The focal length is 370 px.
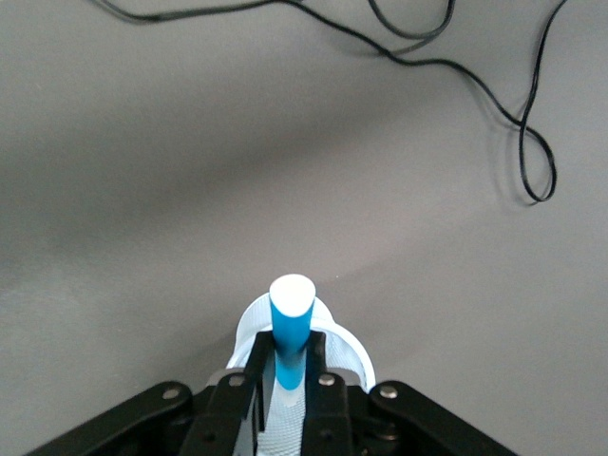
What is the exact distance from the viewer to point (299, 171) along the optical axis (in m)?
0.303

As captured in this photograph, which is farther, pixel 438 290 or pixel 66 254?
pixel 438 290

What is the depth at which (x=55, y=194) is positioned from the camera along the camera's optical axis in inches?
10.73

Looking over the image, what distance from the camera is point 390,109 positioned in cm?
31.5

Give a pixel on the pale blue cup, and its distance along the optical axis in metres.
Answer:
(351, 349), 0.210 metres

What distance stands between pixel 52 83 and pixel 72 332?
0.187 meters

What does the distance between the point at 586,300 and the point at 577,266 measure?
3.5 centimetres

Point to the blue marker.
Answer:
(291, 320)

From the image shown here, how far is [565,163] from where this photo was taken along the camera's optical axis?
34.5cm

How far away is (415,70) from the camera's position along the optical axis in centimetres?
31.8

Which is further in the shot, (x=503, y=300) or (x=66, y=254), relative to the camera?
(x=503, y=300)

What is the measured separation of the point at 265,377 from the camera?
0.135m

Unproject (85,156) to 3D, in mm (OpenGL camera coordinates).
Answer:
(-167, 55, -276)

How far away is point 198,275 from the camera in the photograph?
29.1cm

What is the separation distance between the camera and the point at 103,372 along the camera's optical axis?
281 mm

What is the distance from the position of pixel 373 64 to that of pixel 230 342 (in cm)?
26.1

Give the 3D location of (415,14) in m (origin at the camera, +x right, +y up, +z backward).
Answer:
(0.095, 0.187, -0.317)

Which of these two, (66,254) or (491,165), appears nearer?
(66,254)

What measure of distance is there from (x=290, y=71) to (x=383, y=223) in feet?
0.486
